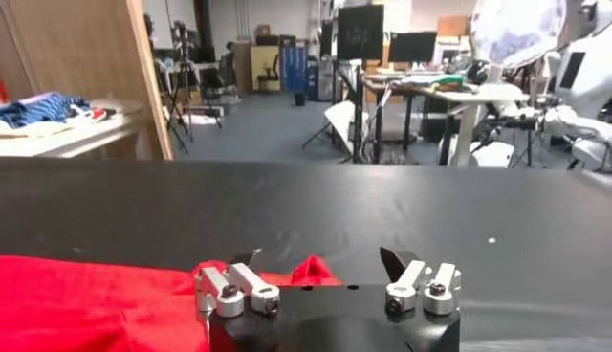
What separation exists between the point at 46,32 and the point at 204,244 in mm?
1477

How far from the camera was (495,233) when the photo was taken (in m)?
0.364

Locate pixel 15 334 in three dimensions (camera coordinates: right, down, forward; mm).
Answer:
(-207, 109, 223)

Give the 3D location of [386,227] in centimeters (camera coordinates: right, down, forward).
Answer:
(9.6, 5.5, 38.1)

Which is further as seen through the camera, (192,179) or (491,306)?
(192,179)

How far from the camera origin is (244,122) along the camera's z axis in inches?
183.65

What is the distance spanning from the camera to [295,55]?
291.29 inches

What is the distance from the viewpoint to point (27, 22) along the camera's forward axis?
4.091ft

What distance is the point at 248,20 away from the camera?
7125 millimetres

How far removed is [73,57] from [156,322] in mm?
1523

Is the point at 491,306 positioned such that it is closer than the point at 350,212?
Yes

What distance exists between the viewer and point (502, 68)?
1.417 m

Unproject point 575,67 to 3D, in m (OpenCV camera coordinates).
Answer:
(1.220, -0.518, 1.419)

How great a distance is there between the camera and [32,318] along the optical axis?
0.245 meters

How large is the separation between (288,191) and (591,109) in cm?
164.8

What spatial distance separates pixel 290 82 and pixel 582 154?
6798mm

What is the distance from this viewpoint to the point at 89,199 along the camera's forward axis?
464mm

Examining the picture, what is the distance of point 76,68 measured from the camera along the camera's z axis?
4.382ft

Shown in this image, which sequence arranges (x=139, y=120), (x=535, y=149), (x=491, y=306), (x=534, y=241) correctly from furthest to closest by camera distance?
(x=535, y=149)
(x=139, y=120)
(x=534, y=241)
(x=491, y=306)

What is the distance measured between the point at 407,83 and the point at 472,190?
4.890 ft

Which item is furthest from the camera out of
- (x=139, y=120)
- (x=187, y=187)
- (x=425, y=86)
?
(x=425, y=86)

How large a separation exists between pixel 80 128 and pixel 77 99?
0.464ft
